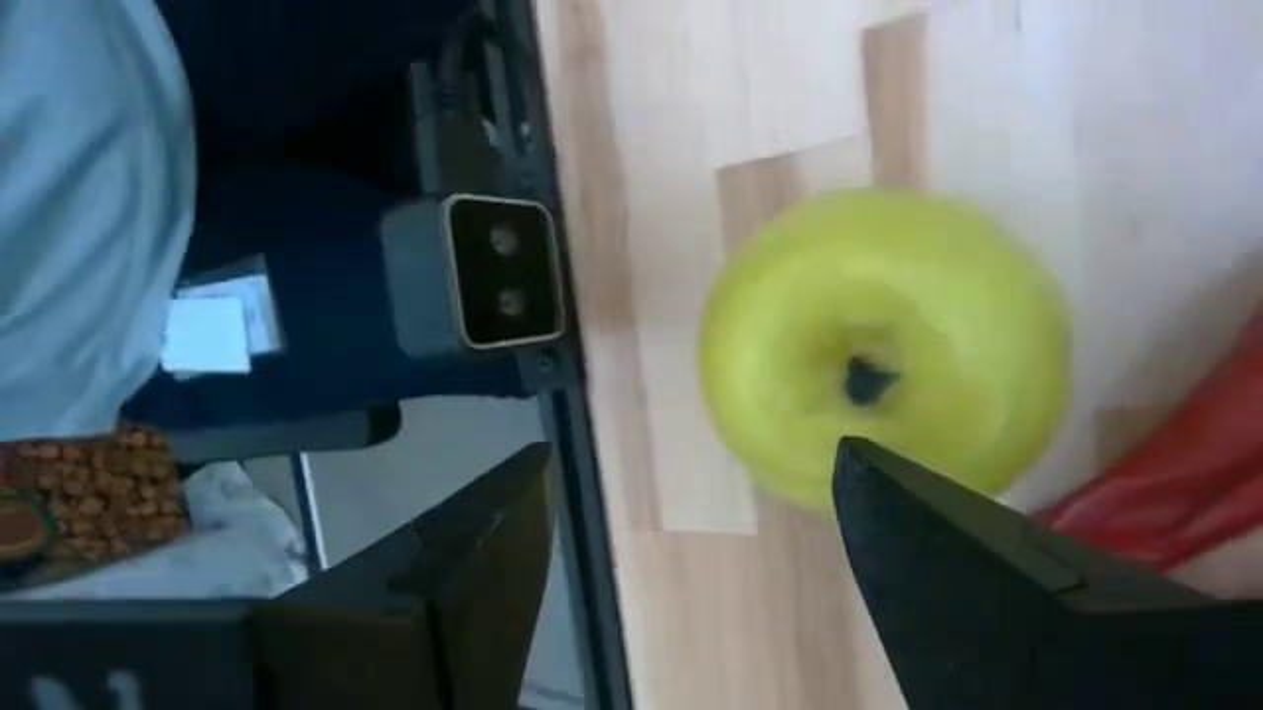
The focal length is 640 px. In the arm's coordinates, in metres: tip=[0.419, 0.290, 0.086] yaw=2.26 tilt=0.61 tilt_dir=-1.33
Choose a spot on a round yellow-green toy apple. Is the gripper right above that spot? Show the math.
Round yellow-green toy apple: pixel (889, 324)
Where the gripper would land: (777, 425)
Error right in the picture ≈ 0.023 m
Error up in the picture ≈ 0.023 m
Picture right, in the arm's axes = (cos(yaw), sin(yaw)) = (cos(2.26), sin(2.26)) = (-0.636, 0.772)
Picture up, in the arm's axes = (-sin(yaw), cos(yaw)) = (-0.772, -0.636)
Move = error right × picture right + error up × picture up = 0.023 × (-0.636, 0.772) + 0.023 × (-0.772, -0.636) = (-0.032, 0.003) m
New position = tip + move = (0.419, 0.290) + (-0.032, 0.003) = (0.387, 0.293) m
Distance to move = √((-0.032)² + 0.003²) = 0.032 m
Lined up (within 0.02 m)? 0.032 ≥ 0.02, so no
